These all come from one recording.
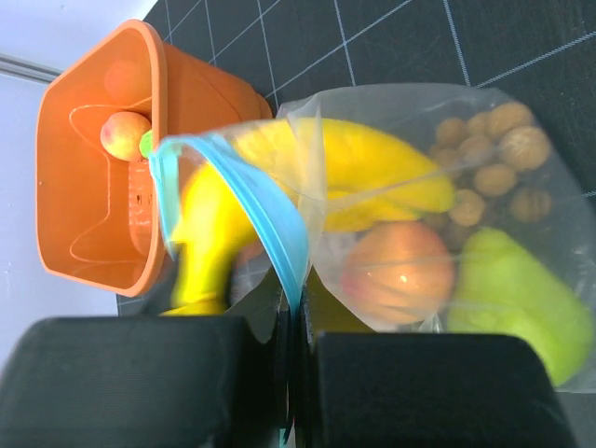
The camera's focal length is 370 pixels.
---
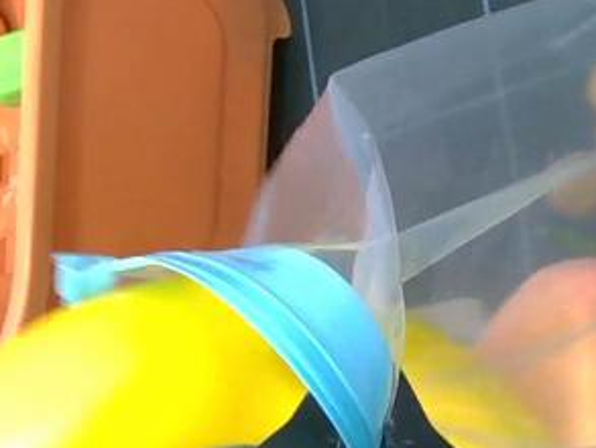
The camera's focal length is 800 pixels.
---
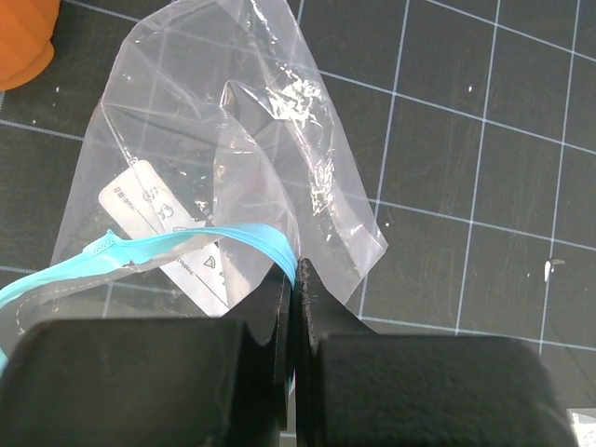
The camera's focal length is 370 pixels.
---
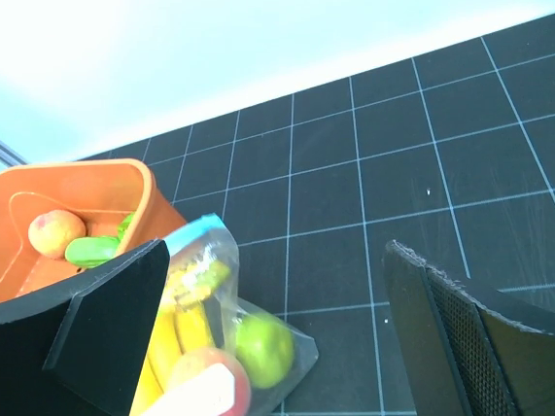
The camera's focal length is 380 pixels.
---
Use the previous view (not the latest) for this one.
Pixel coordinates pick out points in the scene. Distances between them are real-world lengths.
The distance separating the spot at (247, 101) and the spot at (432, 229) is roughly 0.21 m.
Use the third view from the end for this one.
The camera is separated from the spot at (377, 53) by 0.42 m.
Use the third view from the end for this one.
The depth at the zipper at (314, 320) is 0.11 m.
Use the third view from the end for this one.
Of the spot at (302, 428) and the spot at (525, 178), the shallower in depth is the spot at (302, 428).
